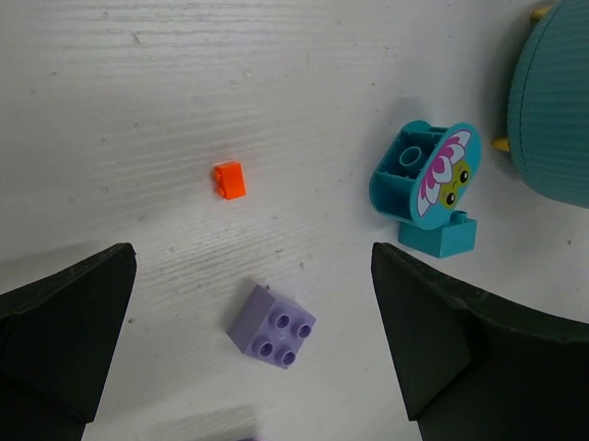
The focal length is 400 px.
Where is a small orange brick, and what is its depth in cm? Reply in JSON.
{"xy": [227, 174], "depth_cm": 18.2}
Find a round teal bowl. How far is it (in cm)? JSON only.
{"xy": [549, 93], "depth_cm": 22.8}
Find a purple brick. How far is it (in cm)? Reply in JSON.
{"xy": [270, 329], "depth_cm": 19.8}
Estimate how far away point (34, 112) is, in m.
0.146
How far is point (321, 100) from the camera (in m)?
0.204
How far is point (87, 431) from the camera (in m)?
0.185
